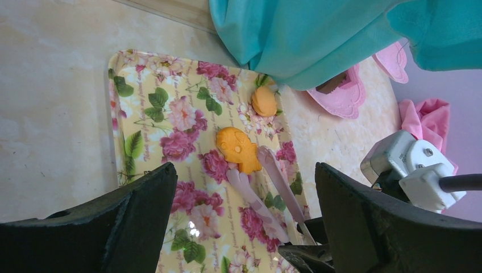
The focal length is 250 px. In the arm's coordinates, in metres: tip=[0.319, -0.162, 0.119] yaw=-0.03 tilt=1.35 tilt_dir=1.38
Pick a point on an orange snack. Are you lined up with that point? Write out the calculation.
Orange snack: pixel (235, 145)
Spot straight below the gripper: (179, 195)
Gap right in the picture ≈ 0.052 m
Gap up in the picture ≈ 0.060 m
Picture right, in the arm's axes = (cos(yaw), sin(yaw)) = (cos(-0.03), sin(-0.03)) = (1.000, -0.030)
Picture up, in the arm's axes = (-sin(yaw), cos(yaw)) = (0.030, 1.000)
Move = gap right * picture right + gap up * picture up = 0.052 * (1.000, -0.030) + 0.060 * (0.030, 1.000) = (0.054, 0.058) m
Goal = tip + move = (0.319, -0.162) + (0.054, 0.058) = (0.373, -0.104) m
Length of the move = sqrt(0.054^2 + 0.058^2) = 0.079 m
Lined up (within 0.02 m)? 0.079 >= 0.02, so no
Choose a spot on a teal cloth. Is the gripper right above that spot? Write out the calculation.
Teal cloth: pixel (300, 40)
Spot straight below the gripper: (179, 195)
Gap right in the picture ≈ 0.056 m
Gap up in the picture ≈ 0.131 m
Picture right, in the arm's axes = (cos(yaw), sin(yaw)) = (cos(-0.03), sin(-0.03)) = (1.000, -0.030)
Picture up, in the arm's axes = (-sin(yaw), cos(yaw)) = (0.030, 1.000)
Move = gap right * picture right + gap up * picture up = 0.056 * (1.000, -0.030) + 0.131 * (0.030, 1.000) = (0.060, 0.129) m
Goal = tip + move = (0.319, -0.162) + (0.060, 0.129) = (0.379, -0.033) m
Length of the move = sqrt(0.060^2 + 0.129^2) = 0.142 m
Lined up (within 0.02 m)? 0.142 >= 0.02, so no
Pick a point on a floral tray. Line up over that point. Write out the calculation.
Floral tray: pixel (179, 98)
Spot straight below the gripper: (179, 195)
Gap right in the picture ≈ -0.013 m
Gap up in the picture ≈ 0.098 m
Picture right, in the arm's axes = (cos(yaw), sin(yaw)) = (cos(-0.03), sin(-0.03)) = (1.000, -0.030)
Picture up, in the arm's axes = (-sin(yaw), cos(yaw)) = (0.030, 1.000)
Move = gap right * picture right + gap up * picture up = -0.013 * (1.000, -0.030) + 0.098 * (0.030, 1.000) = (-0.010, 0.098) m
Goal = tip + move = (0.319, -0.162) + (-0.010, 0.098) = (0.309, -0.064) m
Length of the move = sqrt((-0.010)^2 + 0.098^2) = 0.099 m
Lined up before the move (within 0.02 m)? 0.099 >= 0.02, so no
